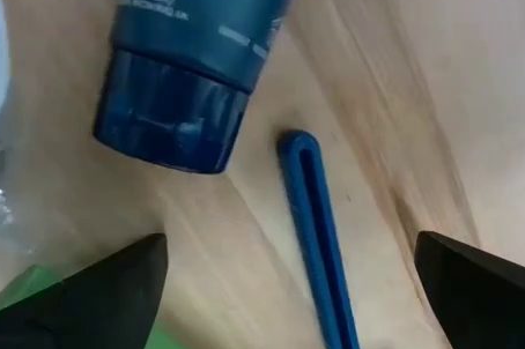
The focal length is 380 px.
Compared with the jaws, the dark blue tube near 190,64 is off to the left.
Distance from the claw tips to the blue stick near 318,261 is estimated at 1 centimeter.
